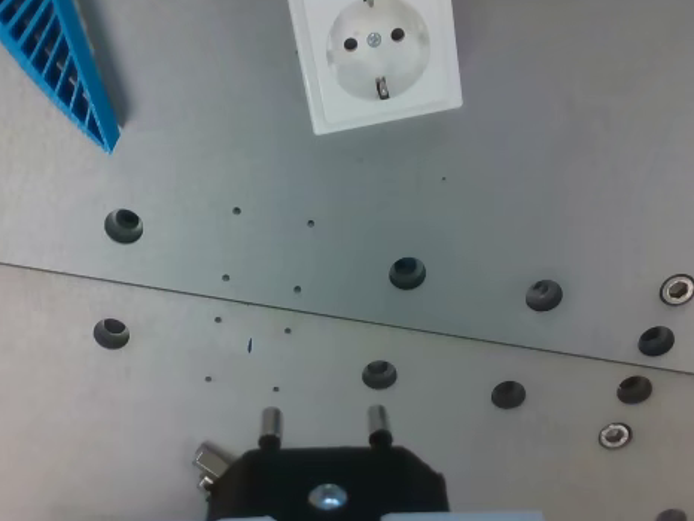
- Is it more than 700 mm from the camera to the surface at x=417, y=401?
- No.
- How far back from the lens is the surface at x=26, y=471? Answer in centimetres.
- Somewhere near 49.4 cm.
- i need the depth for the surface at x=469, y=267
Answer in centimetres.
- Around 45.1 cm.
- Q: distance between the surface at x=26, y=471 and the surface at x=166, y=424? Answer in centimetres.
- About 8.6 cm.
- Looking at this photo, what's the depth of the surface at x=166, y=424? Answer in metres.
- I'd say 0.483 m.
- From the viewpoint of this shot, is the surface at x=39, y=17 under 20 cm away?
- No.
